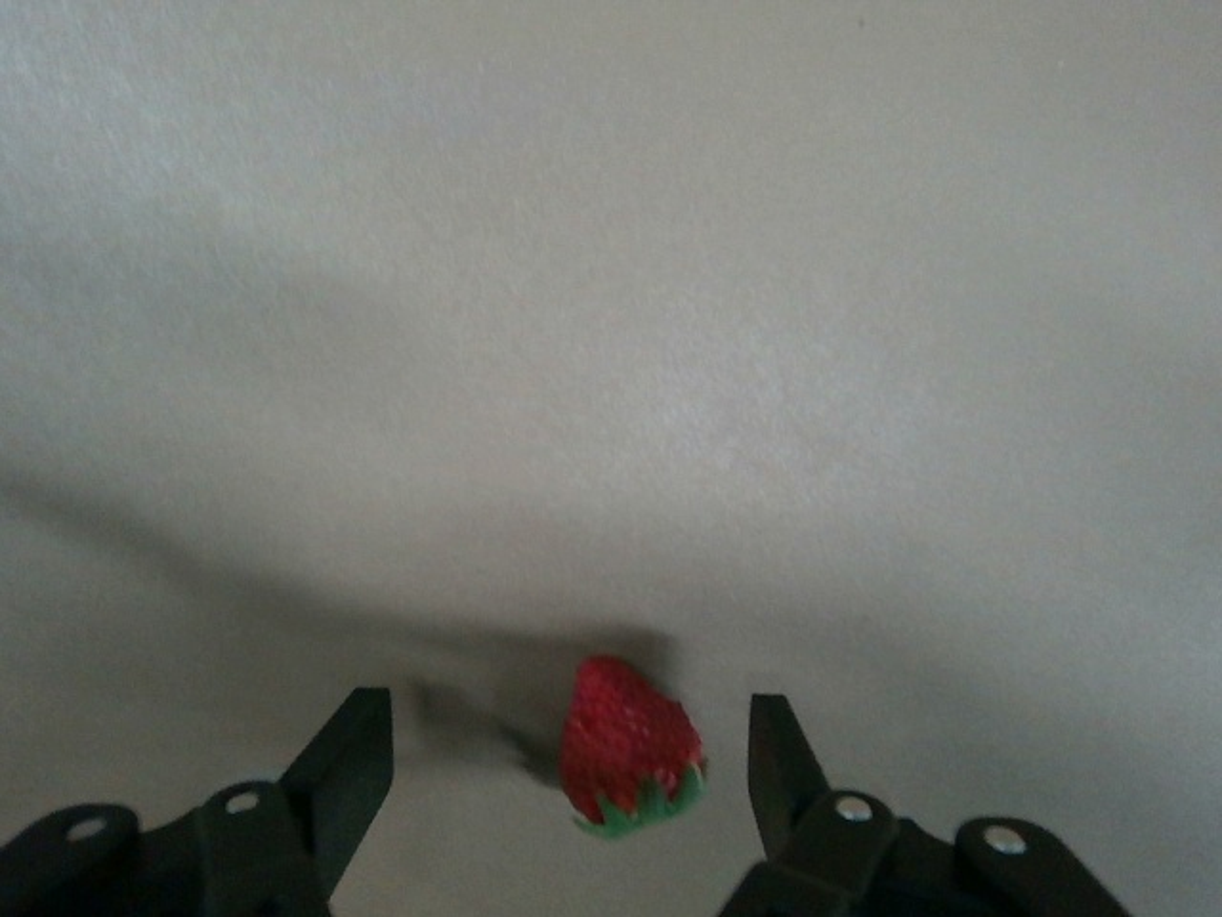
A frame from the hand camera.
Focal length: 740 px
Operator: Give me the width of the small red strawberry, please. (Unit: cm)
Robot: 2.7 centimetres
